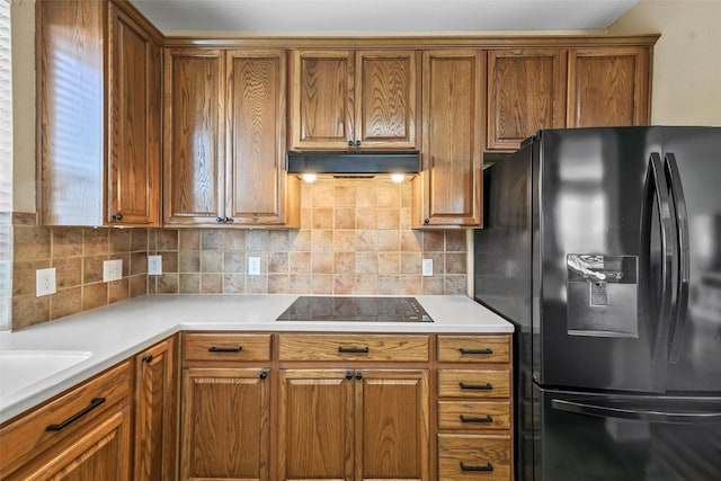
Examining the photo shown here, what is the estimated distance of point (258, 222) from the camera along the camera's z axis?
2.11 meters

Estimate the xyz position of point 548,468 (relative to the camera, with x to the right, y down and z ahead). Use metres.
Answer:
(0.73, 0.88, 1.49)

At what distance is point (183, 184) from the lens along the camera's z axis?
2.12 meters

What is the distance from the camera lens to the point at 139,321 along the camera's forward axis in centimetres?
176

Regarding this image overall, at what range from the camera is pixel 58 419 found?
3.54ft

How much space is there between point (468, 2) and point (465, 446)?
2261mm

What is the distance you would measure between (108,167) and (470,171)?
175cm

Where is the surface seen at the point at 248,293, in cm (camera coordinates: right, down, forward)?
(-72, 34, 246)

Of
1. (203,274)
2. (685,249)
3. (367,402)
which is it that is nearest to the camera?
(685,249)

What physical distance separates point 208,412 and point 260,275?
0.90 m

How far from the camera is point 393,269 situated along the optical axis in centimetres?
246

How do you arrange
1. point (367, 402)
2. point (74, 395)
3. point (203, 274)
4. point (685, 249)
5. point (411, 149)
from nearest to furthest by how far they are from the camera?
point (74, 395) < point (685, 249) < point (367, 402) < point (411, 149) < point (203, 274)

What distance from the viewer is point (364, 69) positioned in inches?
81.7

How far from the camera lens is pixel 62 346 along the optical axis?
138cm

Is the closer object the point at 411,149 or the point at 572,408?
the point at 572,408

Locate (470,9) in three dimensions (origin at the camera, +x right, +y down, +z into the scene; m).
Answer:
(0.62, -1.30, 2.15)

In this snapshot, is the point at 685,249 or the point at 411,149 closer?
the point at 685,249

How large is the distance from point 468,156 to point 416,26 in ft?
3.02

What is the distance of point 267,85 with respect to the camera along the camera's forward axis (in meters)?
2.09

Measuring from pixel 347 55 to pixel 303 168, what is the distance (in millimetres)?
676

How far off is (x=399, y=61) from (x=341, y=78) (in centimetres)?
32

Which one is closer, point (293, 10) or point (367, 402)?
point (367, 402)

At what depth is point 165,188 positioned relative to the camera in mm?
2105
